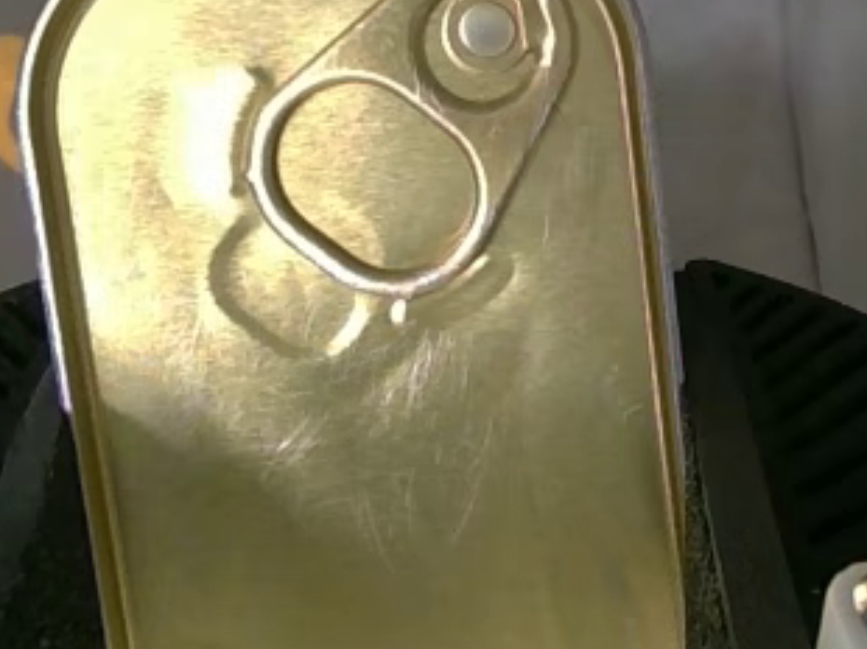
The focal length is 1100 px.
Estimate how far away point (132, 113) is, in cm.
9.4
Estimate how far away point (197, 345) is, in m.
0.095
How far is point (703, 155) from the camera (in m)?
0.268
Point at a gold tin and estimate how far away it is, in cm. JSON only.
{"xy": [345, 200], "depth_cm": 9.5}
